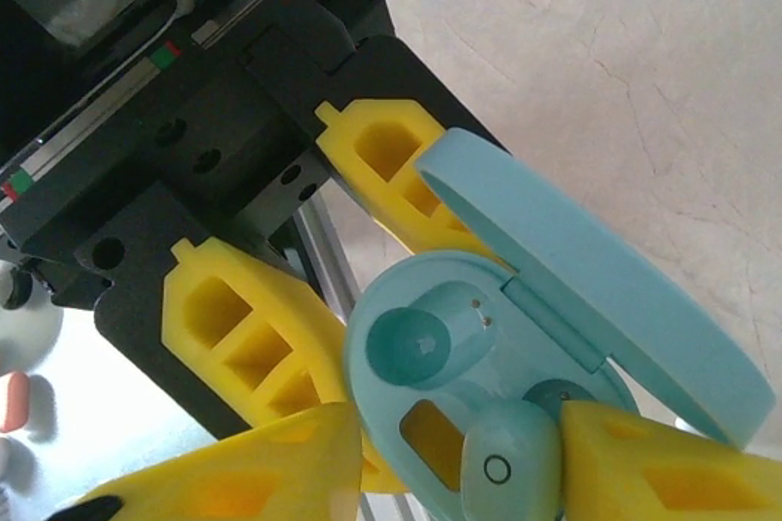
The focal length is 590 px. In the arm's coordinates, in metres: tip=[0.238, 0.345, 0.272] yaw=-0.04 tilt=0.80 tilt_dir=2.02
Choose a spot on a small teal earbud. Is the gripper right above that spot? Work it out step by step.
Small teal earbud: at (511, 462)
Going straight down, the gripper lands at: (480, 426)
Gap right in the image ≈ 0.011 m
Gap up in the image ≈ -0.003 m
Image right, in the arm's axes = (cos(yaw), sin(yaw)) = (cos(-0.04), sin(-0.04)) = (0.999, -0.040)
Image up, in the arm's axes = (-sin(yaw), cos(yaw)) = (0.040, 0.999)
Move = gap right × image right + gap up × image up = 0.011 × (0.999, -0.040) + (-0.003) × (0.040, 0.999) = (0.011, -0.003) m
New position = tip + move = (0.238, 0.345) + (0.011, -0.003) = (0.249, 0.342) m
Length of the move = √(0.011² + (-0.003)²) = 0.011 m
Lined up (within 0.02 m)? 0.011 < 0.02, so yes
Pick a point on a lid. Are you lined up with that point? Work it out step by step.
Lid: at (624, 307)
Going straight down, the gripper lands at: (480, 426)
Gap right in the image ≈ 0.030 m
Gap up in the image ≈ 0.018 m
Image right, in the arm's axes = (cos(yaw), sin(yaw)) = (cos(-0.04), sin(-0.04)) = (0.999, -0.040)
Image up, in the arm's axes = (-sin(yaw), cos(yaw)) = (0.040, 0.999)
Move = gap right × image right + gap up × image up = 0.030 × (0.999, -0.040) + 0.018 × (0.040, 0.999) = (0.031, 0.017) m
New position = tip + move = (0.238, 0.345) + (0.031, 0.017) = (0.269, 0.362) m
Length of the move = √(0.031² + 0.017²) = 0.035 m
Lined up (within 0.02 m)? 0.035 ≥ 0.02, so no
